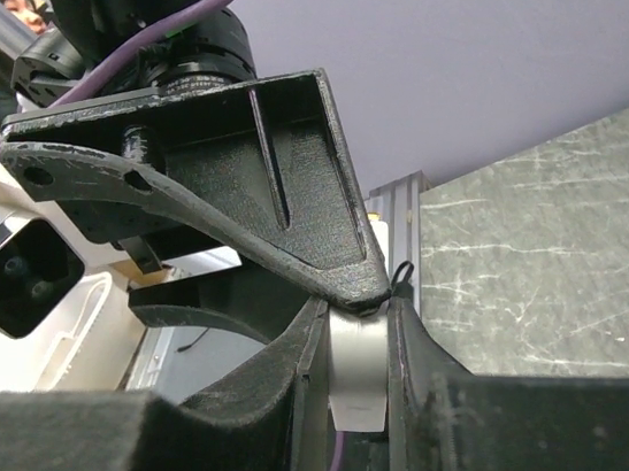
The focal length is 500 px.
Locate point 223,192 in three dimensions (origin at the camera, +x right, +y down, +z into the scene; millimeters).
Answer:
(-27, -13, 159)

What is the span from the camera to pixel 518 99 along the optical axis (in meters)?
0.63

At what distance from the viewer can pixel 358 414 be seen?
0.14 metres

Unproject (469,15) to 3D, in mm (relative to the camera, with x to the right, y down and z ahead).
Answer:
(181, -257, 565)

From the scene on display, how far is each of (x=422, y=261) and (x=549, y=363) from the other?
23.2 cm

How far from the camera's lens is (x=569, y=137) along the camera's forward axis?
623mm

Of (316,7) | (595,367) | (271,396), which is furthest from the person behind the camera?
(316,7)

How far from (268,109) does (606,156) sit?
547mm

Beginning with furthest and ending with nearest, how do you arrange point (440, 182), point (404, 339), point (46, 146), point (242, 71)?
point (440, 182) → point (242, 71) → point (46, 146) → point (404, 339)

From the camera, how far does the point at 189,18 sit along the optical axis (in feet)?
0.73

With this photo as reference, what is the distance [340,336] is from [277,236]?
35 millimetres

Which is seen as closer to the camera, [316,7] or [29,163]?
[29,163]

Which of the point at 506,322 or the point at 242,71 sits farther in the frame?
the point at 506,322

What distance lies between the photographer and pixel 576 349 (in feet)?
1.48

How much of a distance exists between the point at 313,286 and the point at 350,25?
1.755 ft

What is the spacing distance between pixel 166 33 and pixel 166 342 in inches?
31.16

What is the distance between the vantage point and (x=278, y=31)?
0.62 meters

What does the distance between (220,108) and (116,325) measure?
1.13 m

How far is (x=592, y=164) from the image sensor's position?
22.46 inches

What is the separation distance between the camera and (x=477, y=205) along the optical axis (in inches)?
25.82

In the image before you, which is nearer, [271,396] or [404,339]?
[271,396]

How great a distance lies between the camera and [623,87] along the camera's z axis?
1.943 feet

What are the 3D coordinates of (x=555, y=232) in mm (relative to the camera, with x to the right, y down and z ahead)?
(280, -4, 547)
